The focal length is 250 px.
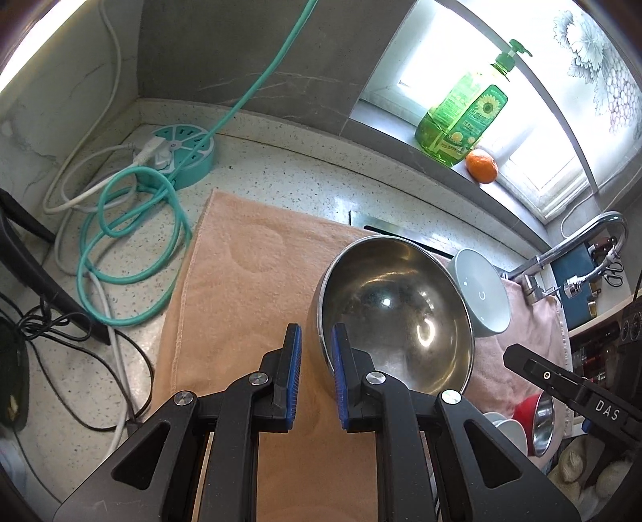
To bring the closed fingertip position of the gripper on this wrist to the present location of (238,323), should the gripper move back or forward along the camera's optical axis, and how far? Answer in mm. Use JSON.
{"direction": "forward", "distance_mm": 56}

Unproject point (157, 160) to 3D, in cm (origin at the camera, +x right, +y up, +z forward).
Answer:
(-18.1, 12.2, 22.0)

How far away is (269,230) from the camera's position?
24.0cm

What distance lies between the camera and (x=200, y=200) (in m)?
0.267

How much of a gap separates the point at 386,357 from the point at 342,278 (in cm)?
7.0

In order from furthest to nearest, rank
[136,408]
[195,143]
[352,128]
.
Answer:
[352,128]
[195,143]
[136,408]

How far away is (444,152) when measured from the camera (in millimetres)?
346

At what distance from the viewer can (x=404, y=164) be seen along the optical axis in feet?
1.258

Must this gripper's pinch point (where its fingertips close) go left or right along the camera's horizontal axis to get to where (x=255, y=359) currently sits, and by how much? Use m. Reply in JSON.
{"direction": "left", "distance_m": 0.047}

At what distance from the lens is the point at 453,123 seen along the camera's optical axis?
0.295 metres

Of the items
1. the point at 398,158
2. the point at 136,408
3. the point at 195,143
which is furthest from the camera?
the point at 398,158

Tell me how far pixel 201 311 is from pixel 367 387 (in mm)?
149

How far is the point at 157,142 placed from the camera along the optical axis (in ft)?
0.676

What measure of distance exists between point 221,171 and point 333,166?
182 millimetres

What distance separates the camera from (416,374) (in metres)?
0.174

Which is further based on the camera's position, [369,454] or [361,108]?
[361,108]

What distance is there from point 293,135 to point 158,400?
0.373 metres

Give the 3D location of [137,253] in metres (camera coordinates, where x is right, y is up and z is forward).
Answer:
(-0.189, 0.014, 0.210)

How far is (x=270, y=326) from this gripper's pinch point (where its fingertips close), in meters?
0.075

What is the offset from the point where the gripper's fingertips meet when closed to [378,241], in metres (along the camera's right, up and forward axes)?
(0.049, 0.054, 0.055)

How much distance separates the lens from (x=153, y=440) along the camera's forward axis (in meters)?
0.047

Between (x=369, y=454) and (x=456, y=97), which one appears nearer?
(x=369, y=454)

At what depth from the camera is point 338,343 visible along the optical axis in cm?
10.3

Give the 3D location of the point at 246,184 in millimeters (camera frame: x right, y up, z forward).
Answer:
(-91, 108, 303)

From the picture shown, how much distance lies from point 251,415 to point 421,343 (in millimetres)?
168

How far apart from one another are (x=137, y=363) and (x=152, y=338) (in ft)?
0.095

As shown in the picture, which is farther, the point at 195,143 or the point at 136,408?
the point at 195,143
